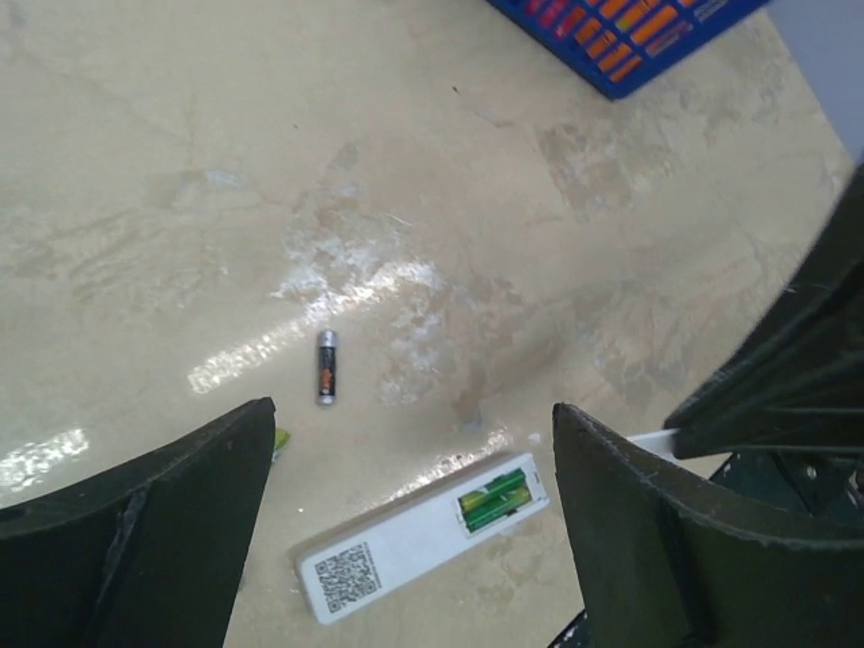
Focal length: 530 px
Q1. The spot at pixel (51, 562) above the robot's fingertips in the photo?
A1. no

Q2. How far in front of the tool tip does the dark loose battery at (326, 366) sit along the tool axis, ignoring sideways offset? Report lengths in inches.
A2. 4.0 inches

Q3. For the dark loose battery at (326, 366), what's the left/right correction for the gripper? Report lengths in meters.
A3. left 0.056 meters

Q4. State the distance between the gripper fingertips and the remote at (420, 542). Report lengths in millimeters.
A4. 164 millimeters

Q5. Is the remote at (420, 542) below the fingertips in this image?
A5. yes

